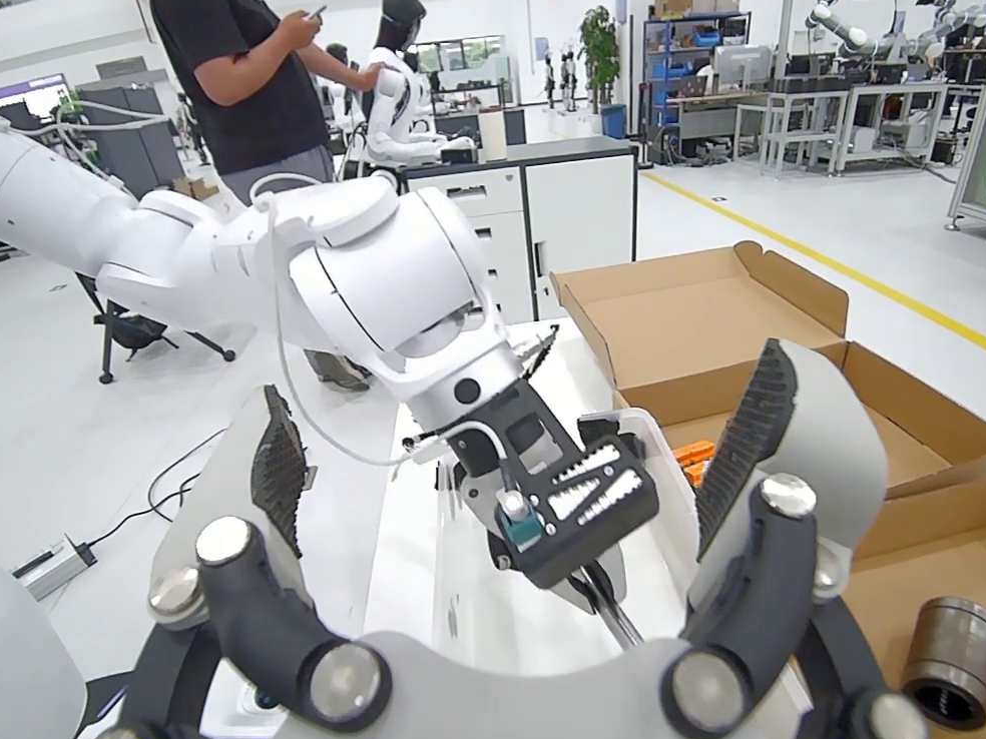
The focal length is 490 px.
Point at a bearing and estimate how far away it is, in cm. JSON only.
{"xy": [951, 663], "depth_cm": 28.1}
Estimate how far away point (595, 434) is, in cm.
45.5
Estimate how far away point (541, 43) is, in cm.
610.6
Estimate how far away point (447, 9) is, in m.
5.86
